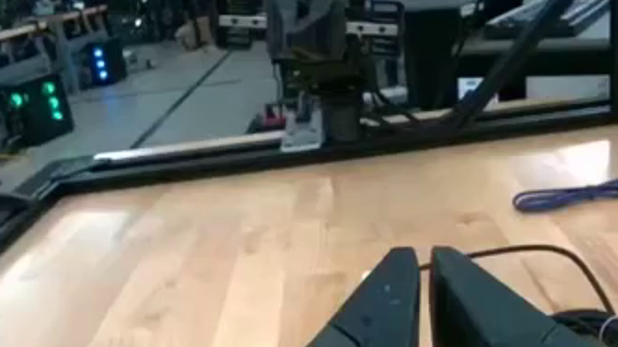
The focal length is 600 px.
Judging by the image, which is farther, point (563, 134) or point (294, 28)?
point (563, 134)

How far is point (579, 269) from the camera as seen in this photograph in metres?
0.431

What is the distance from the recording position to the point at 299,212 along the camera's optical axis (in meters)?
0.620

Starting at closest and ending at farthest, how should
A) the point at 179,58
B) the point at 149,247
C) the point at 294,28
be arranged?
1. the point at 294,28
2. the point at 149,247
3. the point at 179,58

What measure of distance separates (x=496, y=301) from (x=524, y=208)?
0.493 metres

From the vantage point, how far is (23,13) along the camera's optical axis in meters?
5.283

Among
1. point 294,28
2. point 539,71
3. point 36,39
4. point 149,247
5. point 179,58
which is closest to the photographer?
point 294,28

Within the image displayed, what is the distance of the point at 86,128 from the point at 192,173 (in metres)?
4.360

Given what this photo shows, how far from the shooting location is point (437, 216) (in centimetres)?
55.9

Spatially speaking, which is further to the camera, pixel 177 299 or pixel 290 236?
pixel 290 236

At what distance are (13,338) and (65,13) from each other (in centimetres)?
561.6

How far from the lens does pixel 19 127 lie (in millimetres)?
4685

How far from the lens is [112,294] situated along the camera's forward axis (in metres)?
0.519

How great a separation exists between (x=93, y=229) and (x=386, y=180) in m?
0.320

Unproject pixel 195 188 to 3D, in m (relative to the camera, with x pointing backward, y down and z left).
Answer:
(-0.738, 0.018, 0.134)

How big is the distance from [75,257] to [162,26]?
583.2 cm

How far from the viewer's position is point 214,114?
4591 millimetres

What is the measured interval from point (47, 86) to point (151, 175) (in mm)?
4491

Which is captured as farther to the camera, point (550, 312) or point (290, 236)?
point (290, 236)

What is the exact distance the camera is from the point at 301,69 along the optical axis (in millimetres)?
715

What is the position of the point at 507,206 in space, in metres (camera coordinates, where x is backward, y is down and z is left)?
(-0.556, 0.032, -0.189)

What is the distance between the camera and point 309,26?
539 mm

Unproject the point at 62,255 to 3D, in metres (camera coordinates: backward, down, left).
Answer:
(-0.611, 0.080, 0.240)
